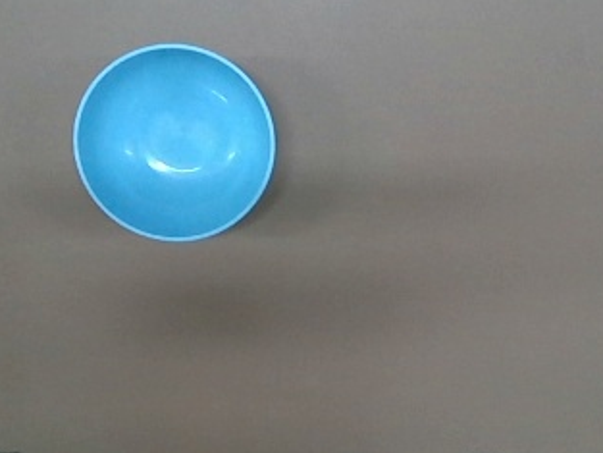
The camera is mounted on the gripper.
Question: Looking at this photo, would you say the spot at pixel <392, 428> is nearer to the camera than the spot at pixel <149, 51>? Answer yes or no.
Answer: No.

Question: Kindly provide the distance between the spot at pixel <68, 297> and the spot at pixel <532, 270>. I need it in cm. Leave out the unit.
Answer: 36.2

Question: Please tell me the depth of the spot at pixel <424, 33> as seen from the camera. I need it in cm. Leave out the unit.
Answer: 53.8

Question: What distance is the spot at pixel <124, 263> from the camera at (cm)? Leave out the unit.
Answer: 57.3

Question: Judging from the image, how far is the spot at pixel <149, 51> from the spot at pixel <60, 320> (cm)? Leave out the unit.
Answer: 22.9

Question: The spot at pixel <60, 320>: less than 100 cm from camera? Answer yes or no.
Answer: Yes.

Question: Range to the spot at pixel <532, 270> (cm)? Leave out the unit.
Answer: 58.8

